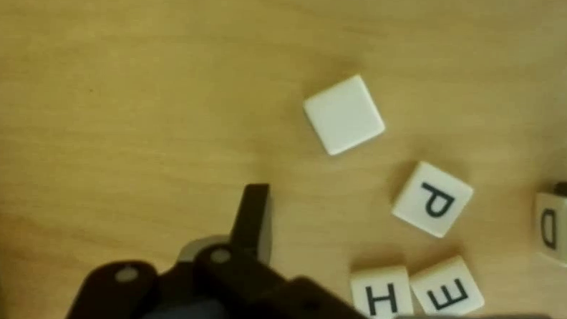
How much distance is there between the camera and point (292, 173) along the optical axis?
163mm

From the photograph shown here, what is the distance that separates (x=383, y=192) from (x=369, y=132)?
0.071 feet

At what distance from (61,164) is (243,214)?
2.73 inches

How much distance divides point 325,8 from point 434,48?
0.109 feet

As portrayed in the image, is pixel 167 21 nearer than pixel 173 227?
Yes

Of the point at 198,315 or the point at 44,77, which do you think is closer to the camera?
the point at 198,315

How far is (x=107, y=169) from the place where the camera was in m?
0.169

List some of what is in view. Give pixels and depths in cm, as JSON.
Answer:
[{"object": "blank-faced tile", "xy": [346, 115], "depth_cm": 15.1}]

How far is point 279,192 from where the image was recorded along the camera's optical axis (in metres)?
0.166

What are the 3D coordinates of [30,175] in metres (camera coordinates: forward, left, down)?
(0.173, 0.080, 0.005)

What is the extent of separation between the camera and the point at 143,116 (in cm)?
16.2

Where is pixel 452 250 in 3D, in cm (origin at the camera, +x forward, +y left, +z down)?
(16.6, -5.4, 2.9)

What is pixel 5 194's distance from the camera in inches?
6.93

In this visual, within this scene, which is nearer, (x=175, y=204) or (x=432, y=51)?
(x=432, y=51)

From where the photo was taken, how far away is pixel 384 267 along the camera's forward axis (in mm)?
170

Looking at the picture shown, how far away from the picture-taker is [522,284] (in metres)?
0.167

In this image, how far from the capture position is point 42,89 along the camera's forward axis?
0.163m

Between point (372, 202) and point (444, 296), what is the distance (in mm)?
38
